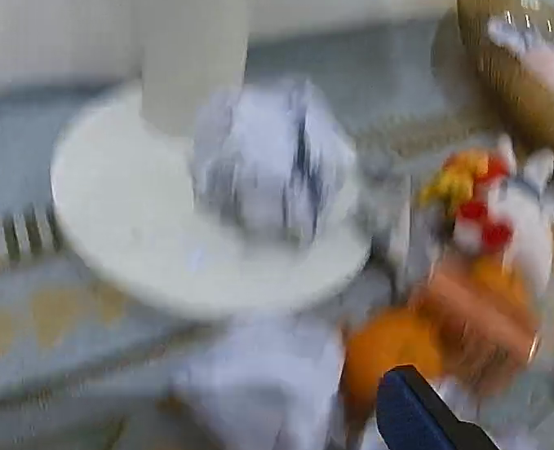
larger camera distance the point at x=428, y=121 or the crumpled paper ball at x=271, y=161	The point at x=428, y=121
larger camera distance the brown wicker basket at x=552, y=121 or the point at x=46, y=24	The brown wicker basket at x=552, y=121
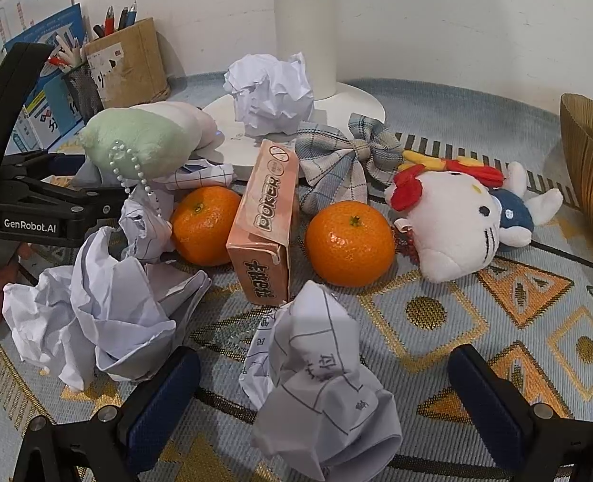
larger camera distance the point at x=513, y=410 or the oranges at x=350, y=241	The oranges at x=350, y=241
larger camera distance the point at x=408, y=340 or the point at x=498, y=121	The point at x=498, y=121
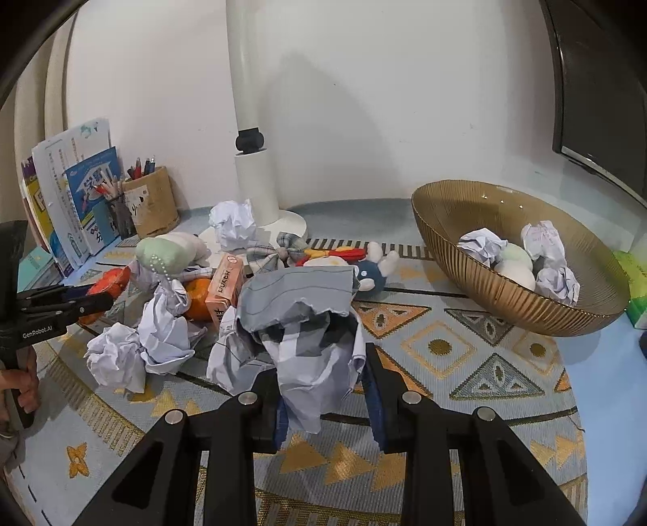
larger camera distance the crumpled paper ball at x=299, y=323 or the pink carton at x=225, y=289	The pink carton
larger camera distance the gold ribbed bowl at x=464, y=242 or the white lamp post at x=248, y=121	The white lamp post
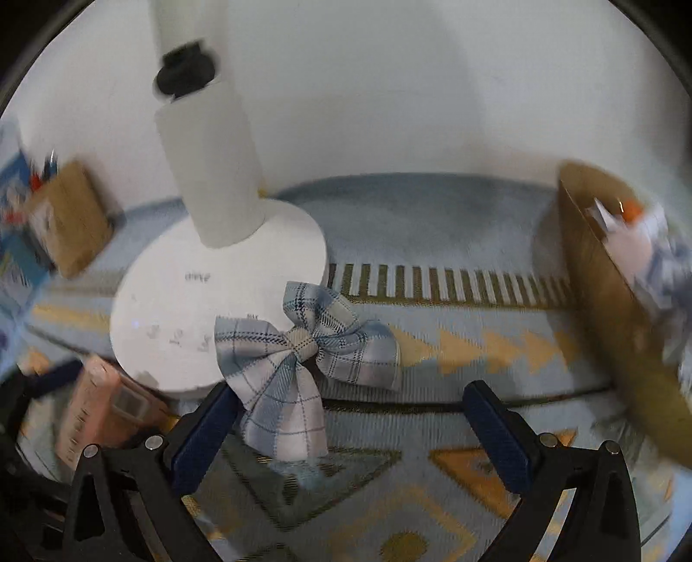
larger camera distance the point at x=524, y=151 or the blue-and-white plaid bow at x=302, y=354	The point at x=524, y=151
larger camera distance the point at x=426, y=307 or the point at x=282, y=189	The point at x=282, y=189
